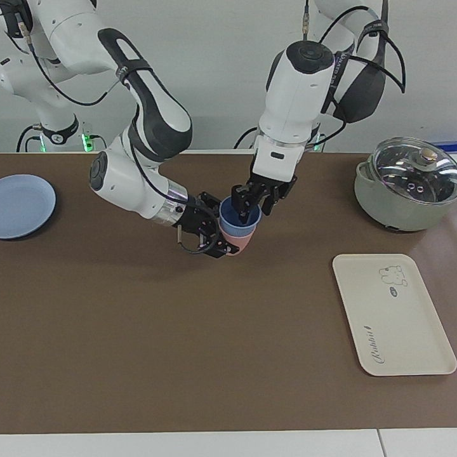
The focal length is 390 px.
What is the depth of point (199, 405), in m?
0.81
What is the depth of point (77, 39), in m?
0.70
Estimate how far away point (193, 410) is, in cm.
80.6
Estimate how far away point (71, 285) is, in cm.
96.6
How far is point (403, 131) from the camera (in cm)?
204.4
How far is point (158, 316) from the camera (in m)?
0.92
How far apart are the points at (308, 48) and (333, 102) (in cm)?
11.3
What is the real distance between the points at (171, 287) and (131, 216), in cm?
25.4
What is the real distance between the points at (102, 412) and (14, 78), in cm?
88.4
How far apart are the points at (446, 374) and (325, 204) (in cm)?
50.4
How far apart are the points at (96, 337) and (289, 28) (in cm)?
139.6
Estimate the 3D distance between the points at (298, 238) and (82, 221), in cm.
59.4
